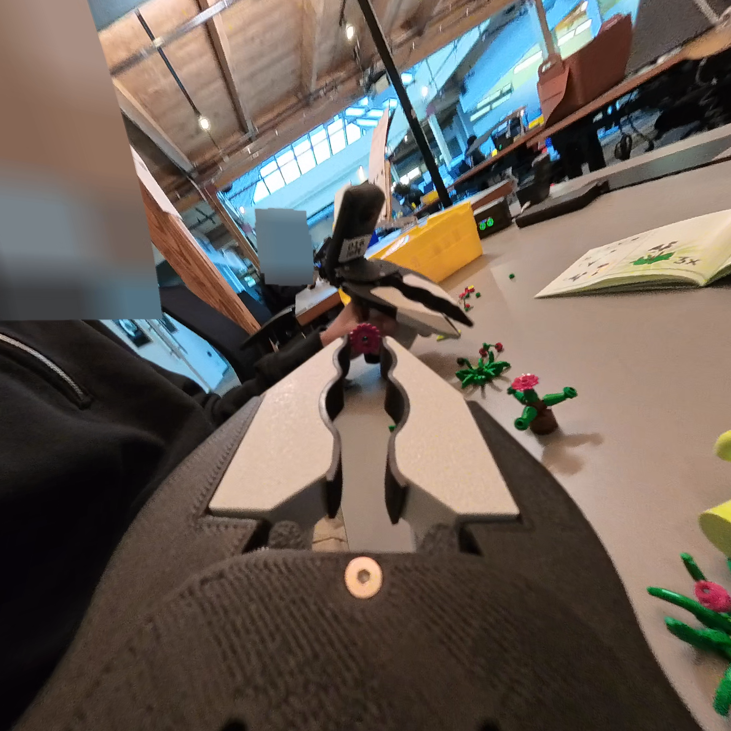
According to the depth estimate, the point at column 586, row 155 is 6.8 ft from the camera.
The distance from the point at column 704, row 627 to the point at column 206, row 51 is 18.0 ft.
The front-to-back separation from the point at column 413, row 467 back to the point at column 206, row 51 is 11.5 ft.
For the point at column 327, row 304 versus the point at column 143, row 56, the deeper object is the point at column 143, row 56.
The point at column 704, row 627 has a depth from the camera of 0.3 ft.
